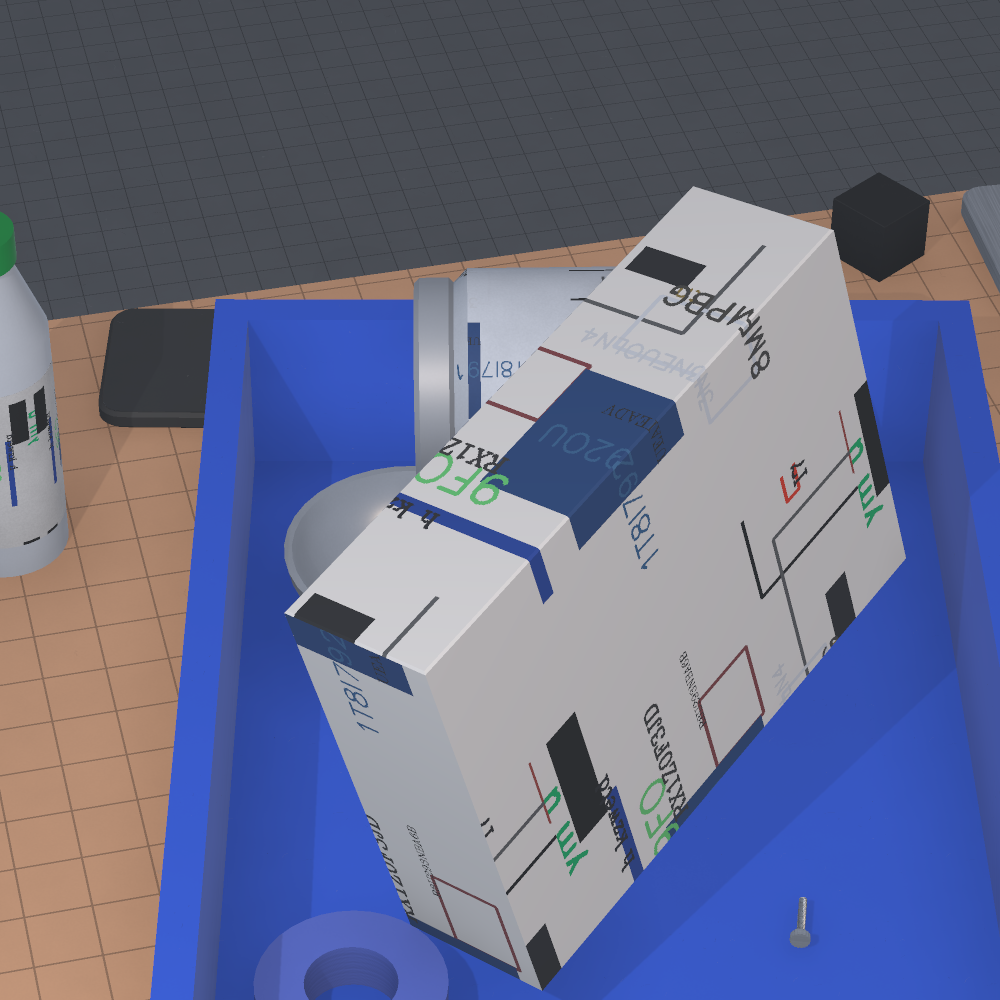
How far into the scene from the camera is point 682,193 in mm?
2941

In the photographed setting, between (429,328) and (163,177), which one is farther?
(163,177)

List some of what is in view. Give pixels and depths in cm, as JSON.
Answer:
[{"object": "box", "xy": [607, 583], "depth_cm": 109.3}]

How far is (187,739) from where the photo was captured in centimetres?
116.5

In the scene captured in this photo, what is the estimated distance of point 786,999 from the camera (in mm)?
1172

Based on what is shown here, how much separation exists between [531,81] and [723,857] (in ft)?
6.29

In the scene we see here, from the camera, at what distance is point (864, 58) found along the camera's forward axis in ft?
10.19

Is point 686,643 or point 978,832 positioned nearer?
point 686,643

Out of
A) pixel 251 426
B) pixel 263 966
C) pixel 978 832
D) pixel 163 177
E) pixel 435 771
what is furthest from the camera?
pixel 163 177

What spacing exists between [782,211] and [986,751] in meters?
1.73

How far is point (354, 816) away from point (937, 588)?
0.844 feet

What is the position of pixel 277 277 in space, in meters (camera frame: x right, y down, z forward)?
(-0.185, -0.185, 2.843)

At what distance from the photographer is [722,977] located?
46.44 inches

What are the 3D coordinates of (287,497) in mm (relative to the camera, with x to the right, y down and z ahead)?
(-86, -1, 1375)

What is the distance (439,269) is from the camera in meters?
1.50

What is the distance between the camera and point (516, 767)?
108.5 cm

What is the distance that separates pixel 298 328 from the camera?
4.427ft

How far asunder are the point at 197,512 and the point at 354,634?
0.22 m
